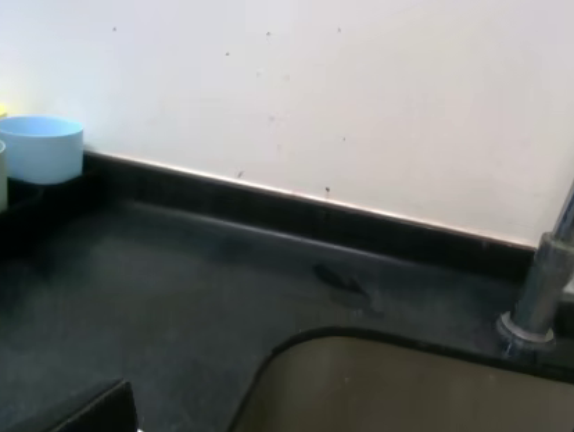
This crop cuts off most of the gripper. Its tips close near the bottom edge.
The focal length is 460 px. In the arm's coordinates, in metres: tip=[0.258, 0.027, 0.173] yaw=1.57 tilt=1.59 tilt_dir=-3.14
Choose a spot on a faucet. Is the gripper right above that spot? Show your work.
Faucet: pixel (558, 284)
Going straight down, the gripper lands: below the picture
Offset right in the picture ~ 0.182 m
Offset up in the picture ~ 0.261 m
Picture right, in the arm's axes = (cos(yaw), sin(yaw)) = (cos(1.57), sin(1.57)) = (0.001, 1.000)
Picture up, in the arm's axes = (-sin(yaw), cos(yaw)) = (-1.000, 0.001)
Move = offset right * picture right + offset up * picture up = 0.182 * (0.001, 1.000) + 0.261 * (-1.000, 0.001) = (-0.261, 0.182) m
New position = tip + move = (0.258, 0.027) + (-0.261, 0.182) = (-0.003, 0.209) m
Distance to move = sqrt((-0.261)**2 + 0.182**2) = 0.318 m
Lined up (within 0.02 m)? 0.318 >= 0.02, so no
